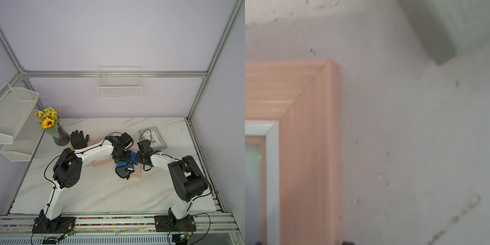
<question>Based on this photo, what's the distance between the point at (x=270, y=232) and the point at (x=453, y=26) (meters)?</question>
<answer>0.075 meters</answer>
<question>Based on this photo, what's the distance between the point at (x=397, y=60) and the point at (x=337, y=163) (meters)?</question>
<answer>0.038 meters</answer>
<question>Based on this photo, what's the distance between the point at (x=444, y=98) and the point at (x=350, y=114) (meters)?</question>
<answer>0.030 meters</answer>
<question>distance from camera to the point at (x=453, y=26) (meters)?</question>
<answer>0.084 meters</answer>
<question>Camera distance of the point at (x=350, y=114) (meters)?</question>
<answer>0.103 meters</answer>
<question>Checking: how far is the point at (x=444, y=98) from my camera right now (meters)?</question>
<answer>0.102 meters</answer>
<question>Where along the depth axis is the point at (x=263, y=213), counting from the camera (meters)?</question>
<answer>0.088 meters</answer>
